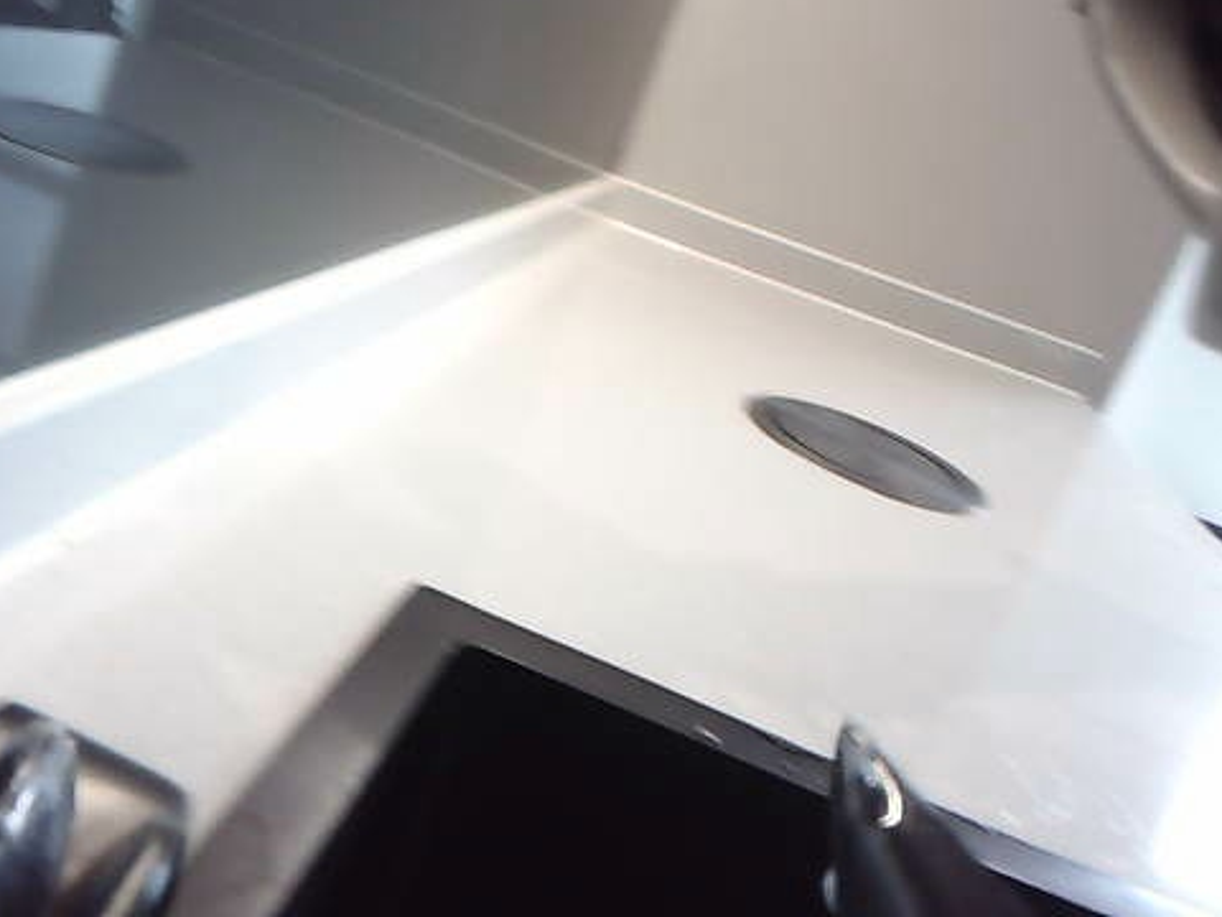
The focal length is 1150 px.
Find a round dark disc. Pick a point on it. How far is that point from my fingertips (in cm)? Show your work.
Where the fingertips would meet: at (450, 772), depth ≈ 9.5 cm
Round dark disc: at (866, 454), depth ≈ 75.7 cm
Forward = object depth - fingertip depth = 75.7 - 9.5 = 66.2 cm
Right of the fingertips ≈ 20.8 cm
Down from the fingertips ≈ 5.8 cm
Distance = √(forward² + right² + down²) = √(66.2² + 20.8² + 5.8²) = 69.6 cm
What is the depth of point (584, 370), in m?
0.75
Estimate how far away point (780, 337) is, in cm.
102.8
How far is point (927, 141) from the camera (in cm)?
121.3
